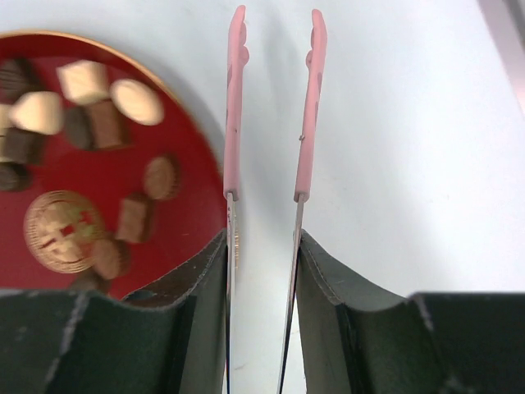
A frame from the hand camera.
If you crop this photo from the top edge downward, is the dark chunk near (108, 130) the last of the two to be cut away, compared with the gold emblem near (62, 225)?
No.
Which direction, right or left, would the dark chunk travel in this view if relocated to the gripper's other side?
Right.
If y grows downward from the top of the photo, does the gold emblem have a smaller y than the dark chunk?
No.
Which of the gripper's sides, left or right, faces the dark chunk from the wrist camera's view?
Left.
